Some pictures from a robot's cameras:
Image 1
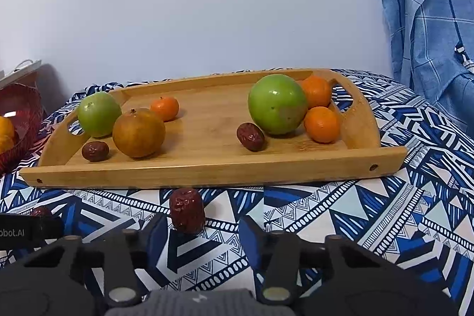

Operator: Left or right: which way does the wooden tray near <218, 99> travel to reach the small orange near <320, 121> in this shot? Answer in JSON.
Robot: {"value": "right"}
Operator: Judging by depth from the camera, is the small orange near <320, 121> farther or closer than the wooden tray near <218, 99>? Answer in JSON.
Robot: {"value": "closer"}
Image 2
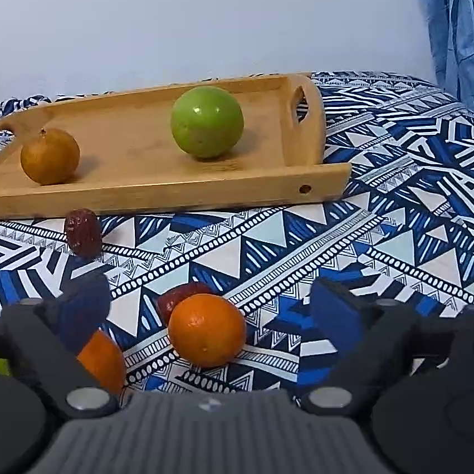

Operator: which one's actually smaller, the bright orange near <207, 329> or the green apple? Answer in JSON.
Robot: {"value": "bright orange"}
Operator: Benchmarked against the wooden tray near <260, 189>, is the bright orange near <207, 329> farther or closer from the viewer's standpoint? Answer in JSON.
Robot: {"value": "closer"}
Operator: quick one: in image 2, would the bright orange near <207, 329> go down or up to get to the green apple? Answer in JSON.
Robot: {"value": "up"}
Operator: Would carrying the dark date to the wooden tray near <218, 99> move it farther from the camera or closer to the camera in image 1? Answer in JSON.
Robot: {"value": "farther"}
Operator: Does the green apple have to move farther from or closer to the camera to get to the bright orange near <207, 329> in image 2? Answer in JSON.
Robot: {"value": "closer"}
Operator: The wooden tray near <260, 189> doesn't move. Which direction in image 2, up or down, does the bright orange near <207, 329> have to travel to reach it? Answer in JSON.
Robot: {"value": "up"}
